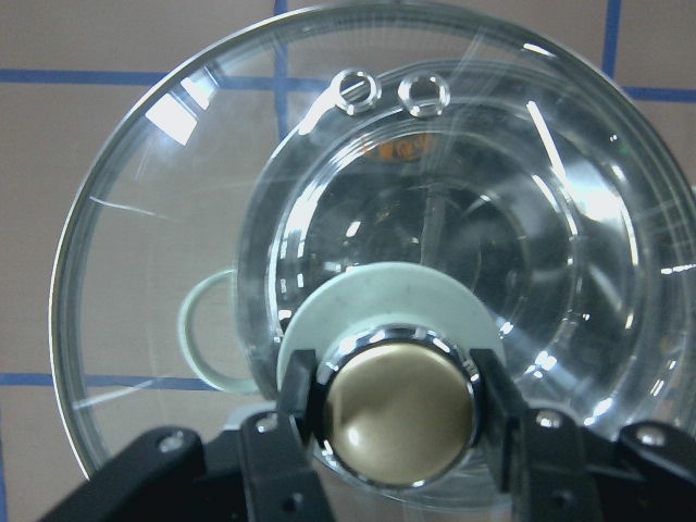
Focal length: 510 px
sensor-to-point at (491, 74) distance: 187 mm
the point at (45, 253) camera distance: 401 mm
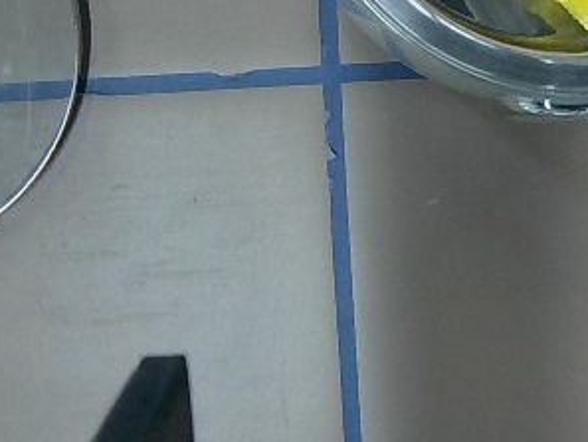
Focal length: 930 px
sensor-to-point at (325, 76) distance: 500 mm
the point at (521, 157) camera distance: 499 mm
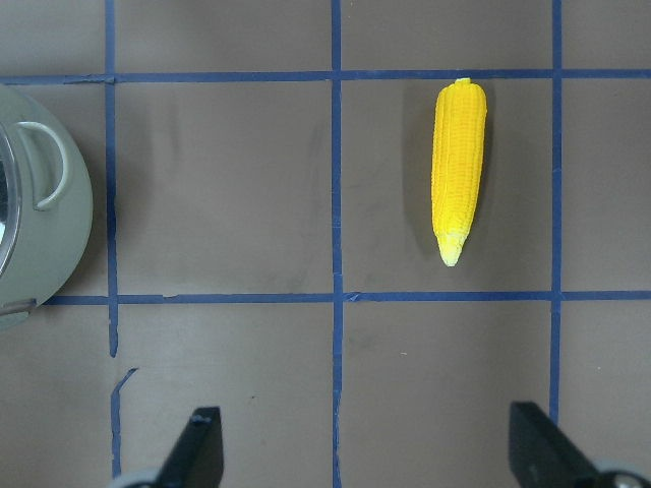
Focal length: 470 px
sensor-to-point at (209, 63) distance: 503 mm
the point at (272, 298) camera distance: 515 mm
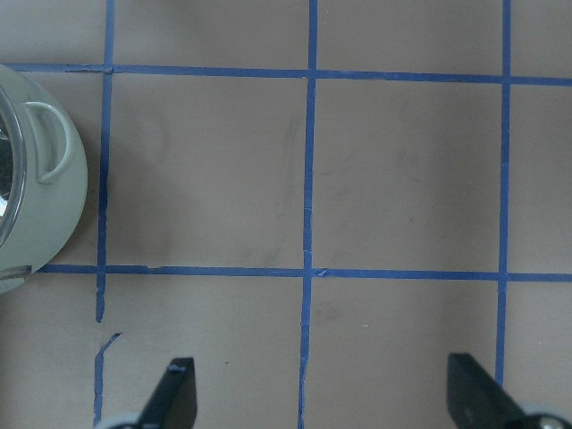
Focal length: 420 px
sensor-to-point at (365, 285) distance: 500 mm
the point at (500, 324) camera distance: 505 mm
